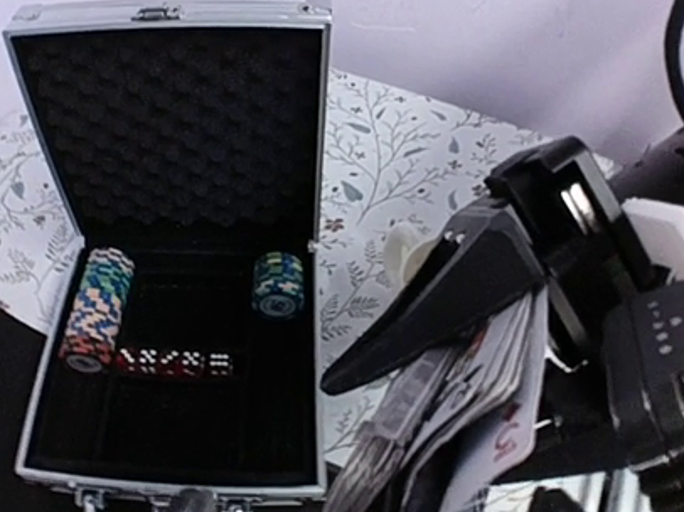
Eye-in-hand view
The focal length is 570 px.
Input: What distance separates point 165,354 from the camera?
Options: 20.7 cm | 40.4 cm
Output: 40.4 cm
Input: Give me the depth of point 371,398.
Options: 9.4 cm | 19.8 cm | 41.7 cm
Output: 41.7 cm
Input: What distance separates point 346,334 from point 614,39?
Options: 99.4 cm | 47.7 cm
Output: 47.7 cm
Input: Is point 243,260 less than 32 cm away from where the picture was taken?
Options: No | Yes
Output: No
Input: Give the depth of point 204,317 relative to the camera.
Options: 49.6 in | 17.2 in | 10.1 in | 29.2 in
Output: 17.2 in
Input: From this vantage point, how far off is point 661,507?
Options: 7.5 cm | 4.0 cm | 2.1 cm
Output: 7.5 cm
